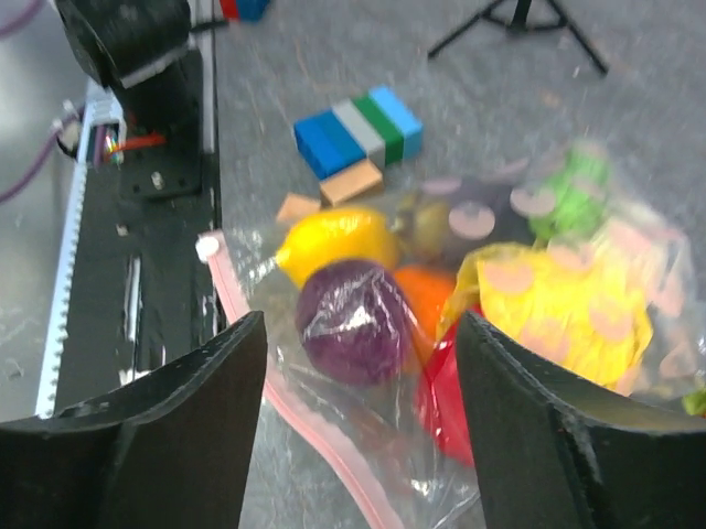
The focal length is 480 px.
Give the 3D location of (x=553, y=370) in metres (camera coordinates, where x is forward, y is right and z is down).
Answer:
(0.095, 0.041, 0.022)

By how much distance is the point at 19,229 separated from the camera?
0.414 m

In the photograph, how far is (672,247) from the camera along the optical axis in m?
0.301

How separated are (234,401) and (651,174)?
17.70 inches

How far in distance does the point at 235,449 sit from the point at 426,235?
192 millimetres

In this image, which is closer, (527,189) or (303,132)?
(527,189)

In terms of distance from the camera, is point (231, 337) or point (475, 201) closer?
point (231, 337)

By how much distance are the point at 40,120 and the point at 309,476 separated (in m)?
0.434

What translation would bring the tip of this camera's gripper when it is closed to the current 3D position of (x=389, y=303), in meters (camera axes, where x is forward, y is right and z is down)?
(0.104, 0.017, 0.004)

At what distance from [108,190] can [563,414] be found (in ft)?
1.464

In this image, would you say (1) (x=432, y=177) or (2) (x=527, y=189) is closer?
(2) (x=527, y=189)

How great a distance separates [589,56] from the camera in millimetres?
498

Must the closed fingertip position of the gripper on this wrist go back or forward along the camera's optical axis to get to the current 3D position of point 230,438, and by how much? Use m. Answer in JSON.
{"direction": "back", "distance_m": 0.041}

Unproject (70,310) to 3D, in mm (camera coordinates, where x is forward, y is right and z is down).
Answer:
(373, -219, 35)

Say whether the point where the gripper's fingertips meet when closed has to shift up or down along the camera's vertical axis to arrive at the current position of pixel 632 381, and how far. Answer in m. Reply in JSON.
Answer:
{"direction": "down", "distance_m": 0.044}

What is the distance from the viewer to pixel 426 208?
0.937 ft

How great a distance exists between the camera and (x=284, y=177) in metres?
0.436

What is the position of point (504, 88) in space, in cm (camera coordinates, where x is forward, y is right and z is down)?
(48.5, 15.7, -18.1)

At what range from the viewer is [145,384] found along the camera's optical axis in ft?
0.296

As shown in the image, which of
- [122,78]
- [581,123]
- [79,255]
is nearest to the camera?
[122,78]

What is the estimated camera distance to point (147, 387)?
0.088m

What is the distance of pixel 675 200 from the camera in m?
0.411

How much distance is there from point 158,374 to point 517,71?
0.509 m

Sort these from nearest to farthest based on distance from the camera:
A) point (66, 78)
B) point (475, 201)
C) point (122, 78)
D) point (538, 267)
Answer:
point (538, 267)
point (475, 201)
point (122, 78)
point (66, 78)

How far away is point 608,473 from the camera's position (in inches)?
2.17

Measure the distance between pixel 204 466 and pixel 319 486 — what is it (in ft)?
0.797

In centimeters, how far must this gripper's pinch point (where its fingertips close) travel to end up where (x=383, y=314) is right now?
10.2
